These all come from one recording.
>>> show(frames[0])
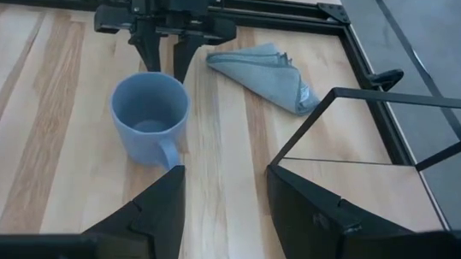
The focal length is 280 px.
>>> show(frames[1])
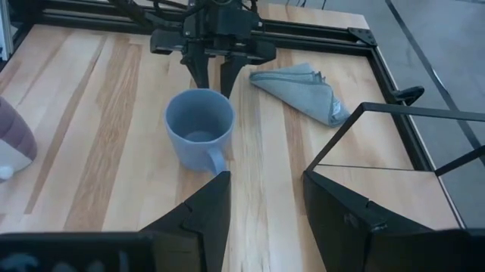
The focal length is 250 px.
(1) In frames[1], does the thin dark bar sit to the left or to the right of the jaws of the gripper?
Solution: right
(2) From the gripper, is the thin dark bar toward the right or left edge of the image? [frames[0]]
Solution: right
